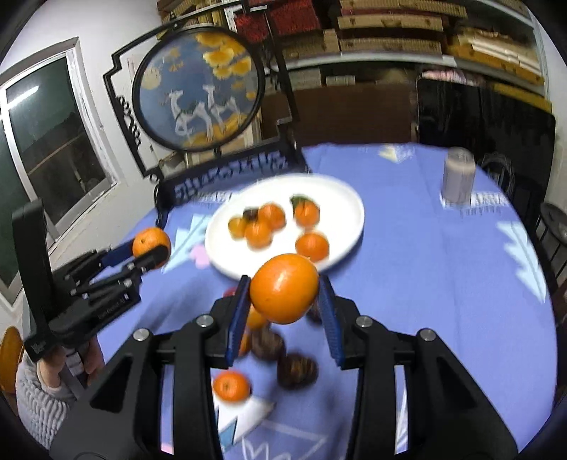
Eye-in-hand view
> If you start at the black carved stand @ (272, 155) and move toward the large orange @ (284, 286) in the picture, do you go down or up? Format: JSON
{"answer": "down"}
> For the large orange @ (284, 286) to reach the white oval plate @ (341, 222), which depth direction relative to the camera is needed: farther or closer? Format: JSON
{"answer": "farther"}
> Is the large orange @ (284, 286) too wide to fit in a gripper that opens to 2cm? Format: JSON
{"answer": true}
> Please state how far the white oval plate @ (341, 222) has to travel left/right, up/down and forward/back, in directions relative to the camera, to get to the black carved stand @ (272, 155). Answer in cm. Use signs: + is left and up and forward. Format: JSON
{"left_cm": 11.7, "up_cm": 16.2, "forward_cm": 17.1}
